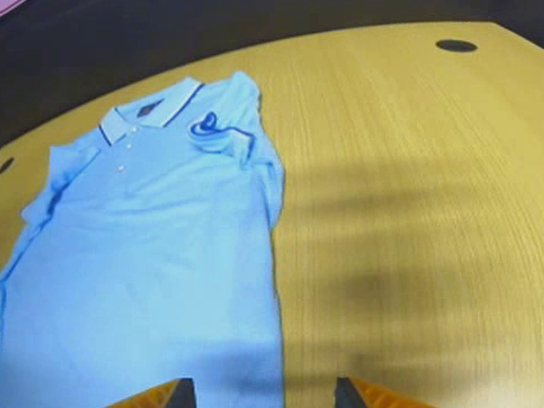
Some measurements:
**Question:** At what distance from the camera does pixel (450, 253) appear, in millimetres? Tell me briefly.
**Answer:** From the lens, pixel (450, 253) is about 227 millimetres away.

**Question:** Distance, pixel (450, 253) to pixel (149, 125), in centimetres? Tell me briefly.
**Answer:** The real-world distance between pixel (450, 253) and pixel (149, 125) is approximately 42.1 centimetres.

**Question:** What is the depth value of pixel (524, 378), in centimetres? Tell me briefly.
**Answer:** The z-distance from the camera to pixel (524, 378) is 14.9 centimetres.

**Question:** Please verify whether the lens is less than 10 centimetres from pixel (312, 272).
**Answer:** No.

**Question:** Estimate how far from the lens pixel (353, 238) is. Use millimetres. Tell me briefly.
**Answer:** Pixel (353, 238) lies at roughly 260 millimetres from the camera.

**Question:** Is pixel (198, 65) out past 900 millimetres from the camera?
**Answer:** No.

